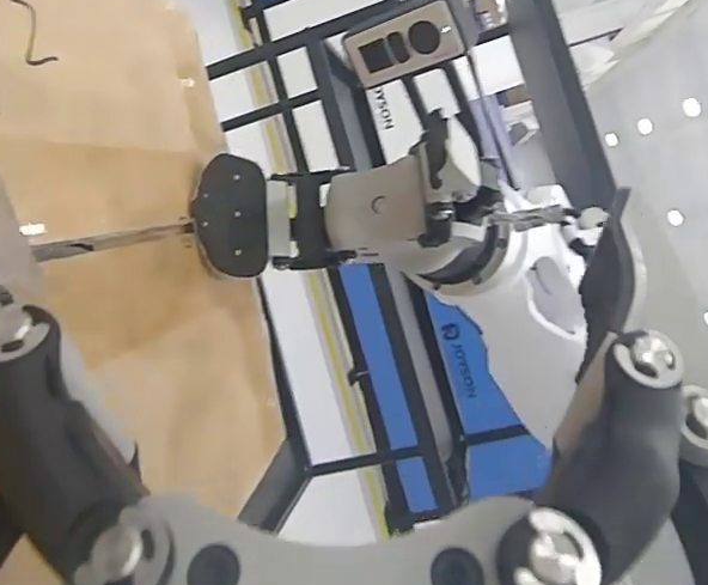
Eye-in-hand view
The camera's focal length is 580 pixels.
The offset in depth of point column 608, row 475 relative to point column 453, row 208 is -18 cm.
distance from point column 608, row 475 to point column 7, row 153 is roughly 16 cm
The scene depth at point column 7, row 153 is 15 cm.
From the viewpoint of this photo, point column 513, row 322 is 38 cm away.
